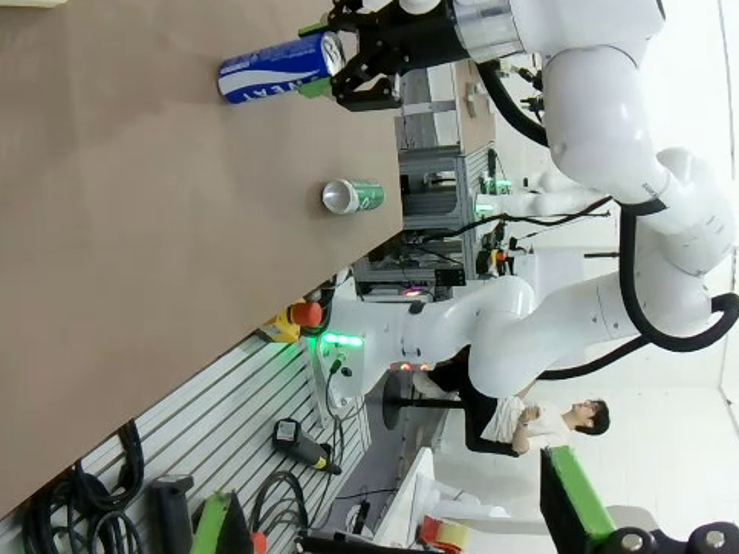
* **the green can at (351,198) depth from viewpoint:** 0.80 meters
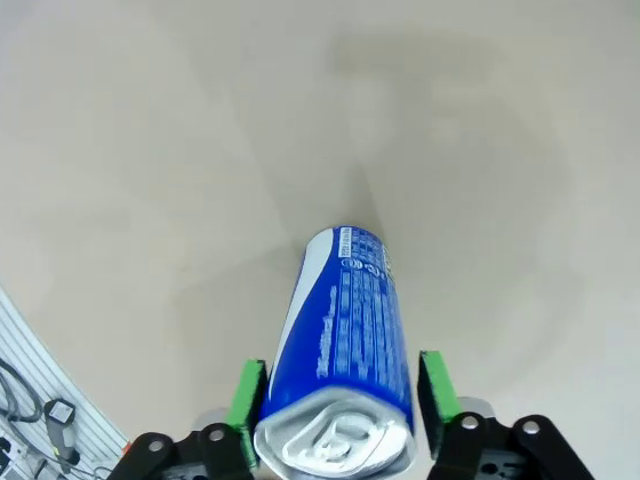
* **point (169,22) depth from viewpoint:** 0.19 meters
